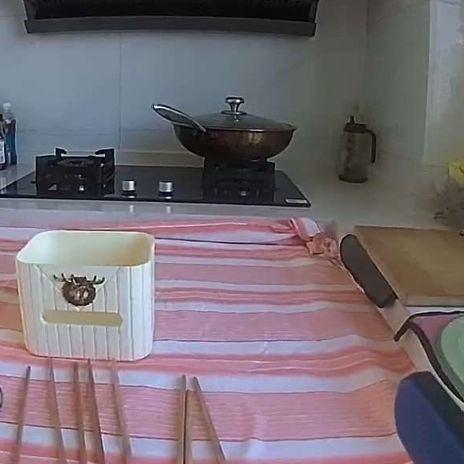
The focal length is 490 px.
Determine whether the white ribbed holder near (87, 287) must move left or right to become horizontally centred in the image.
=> Right.
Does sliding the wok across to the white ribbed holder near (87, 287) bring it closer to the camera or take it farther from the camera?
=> Closer.
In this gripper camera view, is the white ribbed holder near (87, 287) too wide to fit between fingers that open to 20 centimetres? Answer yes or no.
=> No.
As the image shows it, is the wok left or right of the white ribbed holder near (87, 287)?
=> Right.
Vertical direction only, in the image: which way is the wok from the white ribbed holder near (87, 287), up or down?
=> Up.
